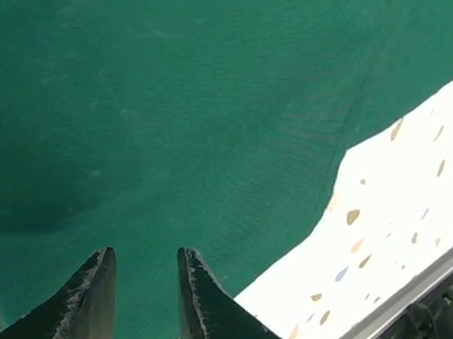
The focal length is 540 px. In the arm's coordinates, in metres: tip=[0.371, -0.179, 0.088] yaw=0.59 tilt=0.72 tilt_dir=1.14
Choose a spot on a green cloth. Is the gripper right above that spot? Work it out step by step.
Green cloth: at (133, 41)
Where the gripper would land: (51, 169)
Offset right in the image ~ 0.038 m
Offset up in the image ~ 0.040 m
Image right, in the arm's axes = (cos(yaw), sin(yaw)) = (cos(0.59), sin(0.59)) = (0.831, 0.556)
Image up, in the arm's axes = (-sin(yaw), cos(yaw)) = (-0.556, 0.831)
Move = offset right * image right + offset up * image up = 0.038 * (0.831, 0.556) + 0.040 * (-0.556, 0.831) = (0.009, 0.054) m
New position = tip + move = (0.371, -0.179) + (0.009, 0.054) = (0.380, -0.125) m
Distance to move = sqrt(0.009**2 + 0.054**2) = 0.055 m
Lined up (within 0.02 m)? 0.055 >= 0.02, so no
